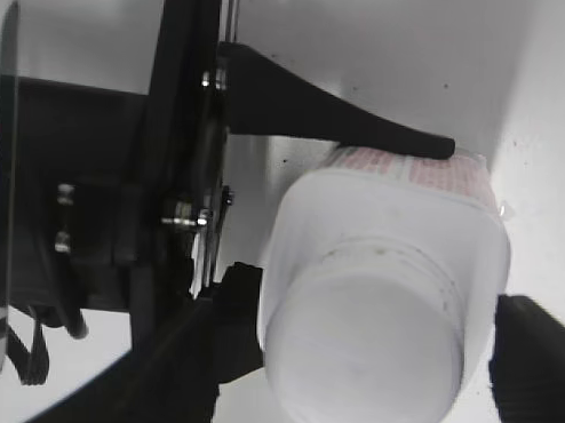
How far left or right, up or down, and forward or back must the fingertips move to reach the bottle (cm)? 0.7 centimetres right, 1.9 centimetres up and 0.0 centimetres forward from the fingertips.
